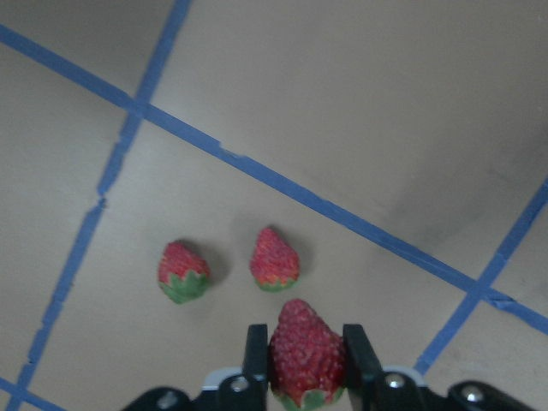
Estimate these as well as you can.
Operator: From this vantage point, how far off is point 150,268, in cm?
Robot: 26.8 cm
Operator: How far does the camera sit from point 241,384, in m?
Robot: 0.112 m
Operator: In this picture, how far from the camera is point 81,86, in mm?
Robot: 242 mm
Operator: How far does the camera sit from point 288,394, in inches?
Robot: 5.2 in
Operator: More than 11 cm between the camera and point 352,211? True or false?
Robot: true
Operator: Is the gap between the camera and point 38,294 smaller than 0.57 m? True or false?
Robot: true
